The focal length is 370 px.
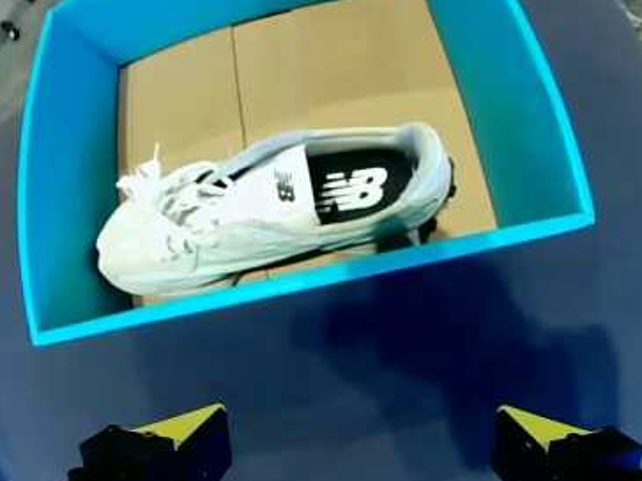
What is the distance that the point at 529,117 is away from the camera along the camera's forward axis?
0.214 metres

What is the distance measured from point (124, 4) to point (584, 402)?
60.4 centimetres

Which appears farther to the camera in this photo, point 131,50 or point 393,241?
point 131,50

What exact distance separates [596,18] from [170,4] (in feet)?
1.669

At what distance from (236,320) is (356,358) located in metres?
0.112

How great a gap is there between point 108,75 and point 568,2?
565 millimetres

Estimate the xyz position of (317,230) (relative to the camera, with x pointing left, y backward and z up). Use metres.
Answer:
(0.002, -0.225, 0.006)

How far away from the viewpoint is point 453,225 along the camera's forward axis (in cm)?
31.5

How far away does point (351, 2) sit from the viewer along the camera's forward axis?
345mm

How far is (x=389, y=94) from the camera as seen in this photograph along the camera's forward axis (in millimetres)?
331

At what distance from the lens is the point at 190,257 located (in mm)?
246

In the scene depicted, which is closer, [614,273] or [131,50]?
[614,273]

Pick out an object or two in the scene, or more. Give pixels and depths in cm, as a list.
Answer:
- blue shoebox (305, 285): 18.3 cm

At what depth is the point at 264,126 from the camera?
33.9cm

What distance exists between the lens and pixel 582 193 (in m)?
0.175

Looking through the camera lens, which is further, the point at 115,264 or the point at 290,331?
the point at 290,331

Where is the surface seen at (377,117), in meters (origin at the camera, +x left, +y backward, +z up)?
(-0.050, -0.329, 0.115)

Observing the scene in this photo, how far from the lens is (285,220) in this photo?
22.4 centimetres
